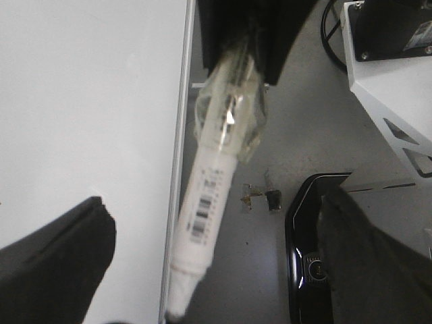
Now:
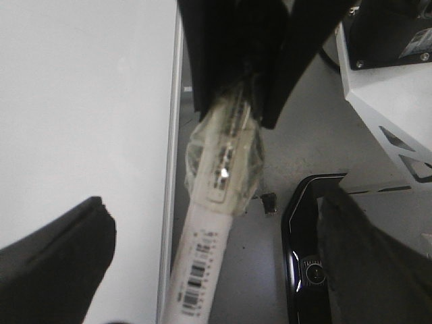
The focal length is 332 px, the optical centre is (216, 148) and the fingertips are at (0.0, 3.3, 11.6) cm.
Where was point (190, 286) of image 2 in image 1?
[198, 217]
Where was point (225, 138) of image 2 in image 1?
[231, 87]
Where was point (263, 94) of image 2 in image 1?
[266, 51]
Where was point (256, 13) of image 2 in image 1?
out of view
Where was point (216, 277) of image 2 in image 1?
[220, 214]
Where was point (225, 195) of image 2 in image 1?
[230, 138]
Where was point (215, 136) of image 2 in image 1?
[222, 85]
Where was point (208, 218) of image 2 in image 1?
[215, 158]
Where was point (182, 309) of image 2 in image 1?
[191, 237]
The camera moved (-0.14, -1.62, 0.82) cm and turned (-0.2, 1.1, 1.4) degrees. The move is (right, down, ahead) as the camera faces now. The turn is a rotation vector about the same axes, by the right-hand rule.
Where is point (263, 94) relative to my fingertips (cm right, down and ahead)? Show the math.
In image 1: (266, 51)
Lens distortion: small
With the camera's turn undone = (266, 51) rotated by (0.2, -1.1, -1.4) degrees = (257, 49)
Disparity in y = 49 - 94 = -45 px
Pixels from centre = 49 - 148 = -99 px
Depth = (focal length * move down - pixels from centre * move ahead) / disparity = (332 * (-1.62) - (-99) * 0.82) / (-45) = (-537.84 - (-81.18)) / (-45) = -456.66 / (-45) = 10.1 cm
Right of the camera = (x - centre x) * depth / focal length = (263 - 216) * 10.1 / 332 = 1.4 cm
Down from the camera = (y - centre y) * depth / focal length = (94 - 148) * 10.1 / 332 = -1.6 cm
From the fingertips = (right, down, depth) - fingertips = (1.4, -1.6, 10.1) - (0.0, 3.3, 11.6) = (1.4, -4.9, -1.5) cm
Between the fingers? no
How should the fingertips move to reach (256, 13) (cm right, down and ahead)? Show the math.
In image 1: out of view, so can't triangulate
Estimated depth: about 10.4 cm
Right of the camera = (x - centre x) * depth / focal length = (256 - 216) * 10.4 / 332 = 1.3 cm
Down from the camera = (y - centre y) * depth / focal length = (13 - 148) * 10.4 / 332 = -4.2 cm
From the fingertips = (right, down, depth) - fingertips = (1.3, -4.2, 10.4) - (0.0, 3.3, 11.6) = (1.3, -7.5, -1.2) cm
Between the fingers? no
